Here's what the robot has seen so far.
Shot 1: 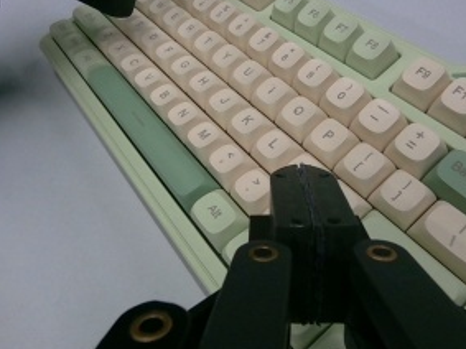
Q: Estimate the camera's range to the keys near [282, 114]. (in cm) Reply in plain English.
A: The keys near [282, 114] sit 16.0 centimeters from the camera.
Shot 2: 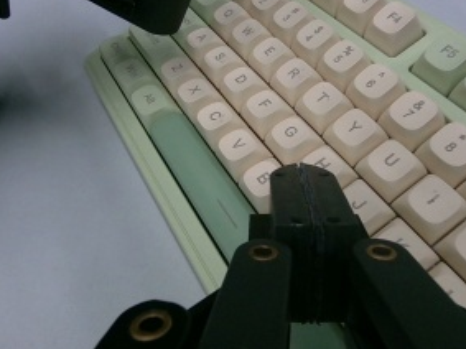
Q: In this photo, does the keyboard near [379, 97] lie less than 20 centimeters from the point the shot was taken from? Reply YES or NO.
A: YES
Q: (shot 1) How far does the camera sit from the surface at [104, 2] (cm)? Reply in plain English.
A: Relative to the camera, the surface at [104, 2] sits at a depth of 19.8 centimeters.
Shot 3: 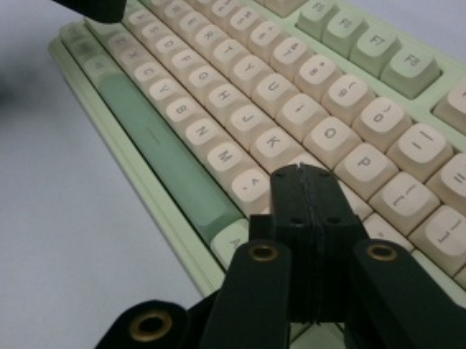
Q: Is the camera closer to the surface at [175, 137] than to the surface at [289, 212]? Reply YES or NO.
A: NO
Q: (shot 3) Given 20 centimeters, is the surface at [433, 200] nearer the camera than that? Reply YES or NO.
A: YES
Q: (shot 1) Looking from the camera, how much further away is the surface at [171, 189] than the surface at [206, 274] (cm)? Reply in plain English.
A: Relative to the surface at [206, 274], the surface at [171, 189] is further back by 2.1 centimeters.
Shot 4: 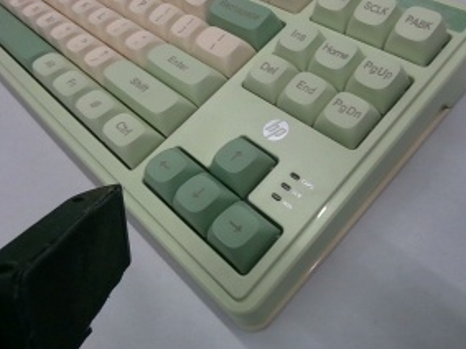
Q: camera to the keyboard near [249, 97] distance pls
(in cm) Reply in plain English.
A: The distance from the camera to the keyboard near [249, 97] is 14.7 centimeters.
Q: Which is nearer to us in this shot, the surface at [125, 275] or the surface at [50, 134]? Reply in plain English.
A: Of the surface at [125, 275] and the surface at [50, 134], the camera is closer to the surface at [125, 275].
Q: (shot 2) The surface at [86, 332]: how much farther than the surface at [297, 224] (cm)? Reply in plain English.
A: The depth of the surface at [86, 332] minus the depth of the surface at [297, 224] comes out to 7.6 centimeters.
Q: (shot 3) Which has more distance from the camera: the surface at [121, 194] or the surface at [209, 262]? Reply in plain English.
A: Depth comparison of the surface at [209, 262] and the surface at [121, 194]: the farther is the surface at [121, 194].
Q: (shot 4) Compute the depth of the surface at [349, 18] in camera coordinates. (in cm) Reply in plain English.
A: The depth of the surface at [349, 18] is 14.6 centimeters.
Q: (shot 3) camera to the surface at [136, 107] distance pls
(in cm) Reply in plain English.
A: Looking through the camera, the surface at [136, 107] is about 18.5 centimeters away.
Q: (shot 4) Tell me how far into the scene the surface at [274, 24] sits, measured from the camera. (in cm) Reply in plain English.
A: The surface at [274, 24] appears at a camera distance of 15.9 centimeters.
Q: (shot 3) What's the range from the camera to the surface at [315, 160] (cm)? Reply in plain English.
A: The z-distance from the camera to the surface at [315, 160] is 14.1 centimeters.
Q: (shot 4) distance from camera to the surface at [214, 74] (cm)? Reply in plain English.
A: As far as I can tell, the surface at [214, 74] is 15.4 centimeters from the camera.
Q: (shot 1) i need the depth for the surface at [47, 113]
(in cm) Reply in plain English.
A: The camera is separated from the surface at [47, 113] by 25.3 centimeters.
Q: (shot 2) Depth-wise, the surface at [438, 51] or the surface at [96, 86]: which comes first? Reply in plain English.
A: Of the surface at [96, 86] and the surface at [438, 51], the one nearer the lens is the surface at [438, 51].
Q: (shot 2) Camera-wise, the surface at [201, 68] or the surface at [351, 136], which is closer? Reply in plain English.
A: Of the surface at [201, 68] and the surface at [351, 136], the lower depth value goes to the surface at [351, 136].
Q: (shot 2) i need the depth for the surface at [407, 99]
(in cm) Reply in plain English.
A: The surface at [407, 99] is at a depth of 12.5 centimeters.
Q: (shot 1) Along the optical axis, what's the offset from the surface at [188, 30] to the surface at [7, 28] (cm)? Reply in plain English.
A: Seen from the camera, the surface at [7, 28] lies further off than the surface at [188, 30] by about 12.2 centimeters.
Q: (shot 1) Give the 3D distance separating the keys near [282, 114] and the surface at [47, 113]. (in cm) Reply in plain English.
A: The Euclidean distance from the keys near [282, 114] to the surface at [47, 113] measures 17.5 centimeters.
